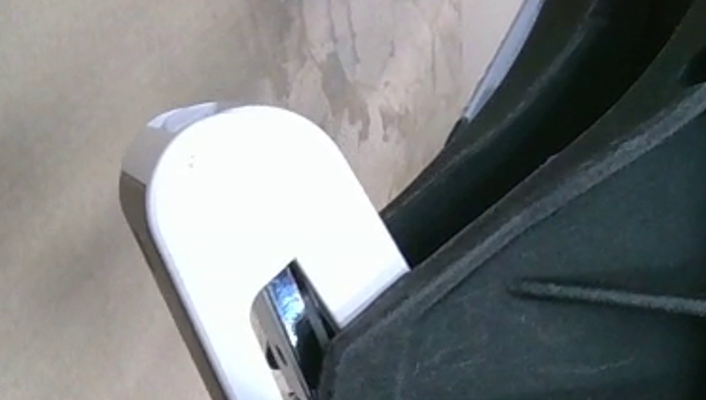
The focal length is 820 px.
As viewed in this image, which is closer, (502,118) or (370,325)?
(370,325)

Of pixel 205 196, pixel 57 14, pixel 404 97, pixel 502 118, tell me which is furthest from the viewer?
pixel 404 97

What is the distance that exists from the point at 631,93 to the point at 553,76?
0.100 ft

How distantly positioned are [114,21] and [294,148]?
0.155 meters

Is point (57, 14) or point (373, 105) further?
point (373, 105)

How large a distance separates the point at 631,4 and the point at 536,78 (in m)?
0.026

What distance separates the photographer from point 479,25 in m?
0.569

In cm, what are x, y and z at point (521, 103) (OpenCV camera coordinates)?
(3.3, -1.9, 16.9)

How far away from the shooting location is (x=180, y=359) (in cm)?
26.2

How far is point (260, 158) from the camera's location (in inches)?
4.76

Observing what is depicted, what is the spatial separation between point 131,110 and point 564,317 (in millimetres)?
165

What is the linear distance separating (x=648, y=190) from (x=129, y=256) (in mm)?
160

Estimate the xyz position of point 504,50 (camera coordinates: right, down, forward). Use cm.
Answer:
(10.6, -10.4, 60.8)

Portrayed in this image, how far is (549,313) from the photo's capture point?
5.45 inches

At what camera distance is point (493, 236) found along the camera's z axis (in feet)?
0.433

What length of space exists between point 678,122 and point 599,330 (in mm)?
36

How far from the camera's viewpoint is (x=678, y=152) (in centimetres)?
14.2

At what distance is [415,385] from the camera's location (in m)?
0.130

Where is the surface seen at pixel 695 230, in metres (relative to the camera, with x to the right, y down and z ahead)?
(0.059, 0.006, 0.145)

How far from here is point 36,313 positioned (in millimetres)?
213

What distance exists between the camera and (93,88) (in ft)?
0.800

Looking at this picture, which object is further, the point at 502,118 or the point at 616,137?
the point at 502,118

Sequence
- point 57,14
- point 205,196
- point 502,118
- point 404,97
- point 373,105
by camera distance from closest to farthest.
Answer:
1. point 205,196
2. point 502,118
3. point 57,14
4. point 373,105
5. point 404,97
